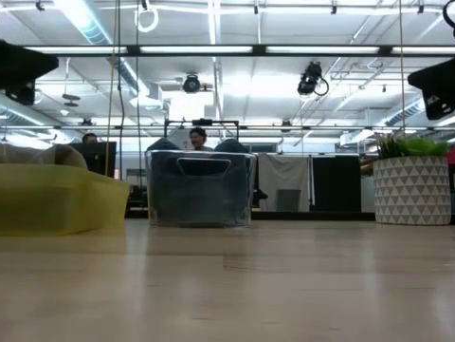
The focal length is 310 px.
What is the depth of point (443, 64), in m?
0.36
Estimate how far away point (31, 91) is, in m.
0.45
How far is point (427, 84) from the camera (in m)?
0.37
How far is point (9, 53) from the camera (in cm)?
34.8
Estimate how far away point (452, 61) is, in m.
0.36
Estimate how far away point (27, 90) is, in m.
0.45
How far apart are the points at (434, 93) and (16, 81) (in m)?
0.51
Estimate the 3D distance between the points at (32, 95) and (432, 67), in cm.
53.1
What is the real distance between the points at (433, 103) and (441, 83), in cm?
10.8
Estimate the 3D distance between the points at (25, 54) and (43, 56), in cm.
1.8
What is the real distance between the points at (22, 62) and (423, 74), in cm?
46.6
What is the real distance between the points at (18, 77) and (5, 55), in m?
0.03
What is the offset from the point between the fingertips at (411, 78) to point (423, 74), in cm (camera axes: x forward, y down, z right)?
-0.7, -0.2, 0.9
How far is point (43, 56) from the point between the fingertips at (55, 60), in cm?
1.3
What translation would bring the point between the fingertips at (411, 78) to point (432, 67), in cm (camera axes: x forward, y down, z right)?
-0.9, -1.0, 1.9
